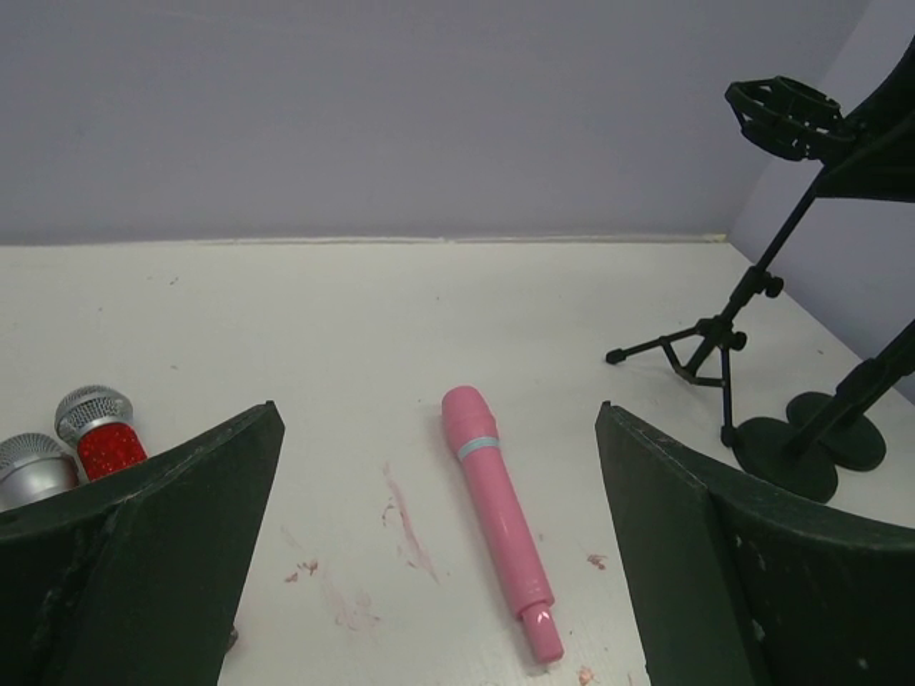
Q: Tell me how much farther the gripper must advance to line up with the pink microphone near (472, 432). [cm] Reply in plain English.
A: Moving straight along its axis, the tool tip reaches the level of the pink microphone near (472, 432) after 17.7 centimetres.
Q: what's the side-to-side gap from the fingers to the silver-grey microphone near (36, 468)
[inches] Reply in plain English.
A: The lateral offset of the silver-grey microphone near (36, 468) from the gripper fingertips is 11.0 inches to the left.
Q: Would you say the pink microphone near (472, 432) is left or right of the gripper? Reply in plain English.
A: Relative to my fingers, the pink microphone near (472, 432) is on my right.
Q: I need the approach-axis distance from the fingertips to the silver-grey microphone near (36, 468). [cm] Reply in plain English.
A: The fingertips would come level with the silver-grey microphone near (36, 468) after a forward move of 9.7 centimetres.
